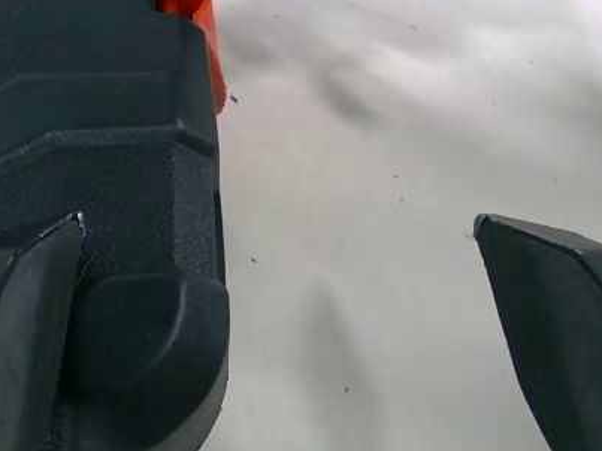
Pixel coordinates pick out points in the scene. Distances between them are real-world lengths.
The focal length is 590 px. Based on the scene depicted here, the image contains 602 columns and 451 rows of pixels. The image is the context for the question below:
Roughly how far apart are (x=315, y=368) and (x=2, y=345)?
93 mm

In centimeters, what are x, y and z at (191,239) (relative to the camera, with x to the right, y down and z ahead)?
(-2.0, 0.3, 10.5)

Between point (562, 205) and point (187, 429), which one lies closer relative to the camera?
point (187, 429)

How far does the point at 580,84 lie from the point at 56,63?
0.192m

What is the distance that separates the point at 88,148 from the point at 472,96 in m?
0.146

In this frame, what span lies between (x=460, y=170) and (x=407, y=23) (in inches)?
2.66

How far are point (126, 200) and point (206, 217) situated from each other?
0.050 feet

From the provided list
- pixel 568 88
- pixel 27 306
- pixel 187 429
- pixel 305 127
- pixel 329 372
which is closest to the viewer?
pixel 27 306

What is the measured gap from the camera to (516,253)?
0.096 m

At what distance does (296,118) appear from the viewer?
0.186 metres

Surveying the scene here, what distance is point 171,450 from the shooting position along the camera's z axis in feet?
0.314

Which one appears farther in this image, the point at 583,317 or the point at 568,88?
the point at 568,88

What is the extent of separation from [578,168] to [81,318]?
0.174 meters

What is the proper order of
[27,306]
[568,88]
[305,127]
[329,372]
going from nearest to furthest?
[27,306], [329,372], [305,127], [568,88]

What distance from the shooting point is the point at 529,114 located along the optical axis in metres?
0.213

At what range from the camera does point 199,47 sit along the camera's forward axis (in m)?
0.132

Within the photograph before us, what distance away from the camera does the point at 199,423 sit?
3.90 inches

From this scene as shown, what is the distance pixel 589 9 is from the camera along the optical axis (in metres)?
0.258

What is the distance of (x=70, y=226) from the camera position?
0.093m

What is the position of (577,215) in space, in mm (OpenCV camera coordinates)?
(86, -3, 194)

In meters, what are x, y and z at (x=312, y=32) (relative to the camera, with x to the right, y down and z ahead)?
(0.004, -0.069, 0.208)

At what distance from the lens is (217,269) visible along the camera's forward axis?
0.360ft

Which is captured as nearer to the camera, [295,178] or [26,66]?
[26,66]
